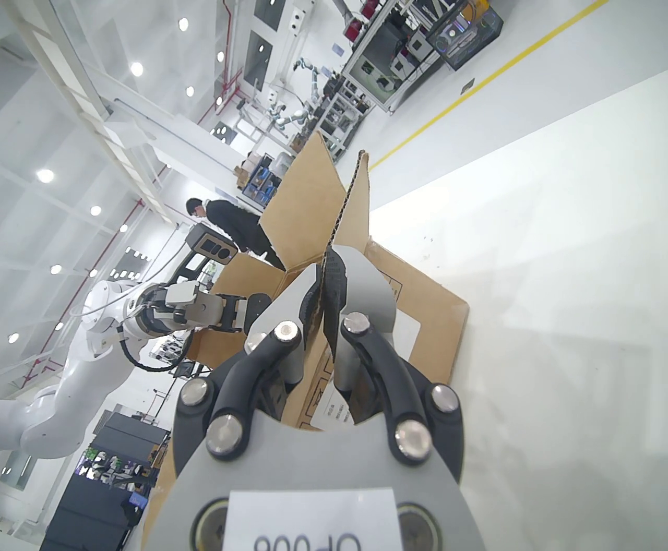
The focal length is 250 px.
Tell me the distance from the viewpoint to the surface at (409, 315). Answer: ~0.216 m.
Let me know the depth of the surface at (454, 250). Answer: ~0.313 m.
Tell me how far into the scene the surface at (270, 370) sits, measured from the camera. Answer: ~0.073 m.
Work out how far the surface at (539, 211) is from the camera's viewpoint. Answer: ~0.241 m.
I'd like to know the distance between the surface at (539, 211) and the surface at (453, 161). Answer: ~1.474 m.
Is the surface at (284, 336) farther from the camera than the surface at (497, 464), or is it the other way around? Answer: The surface at (497, 464).
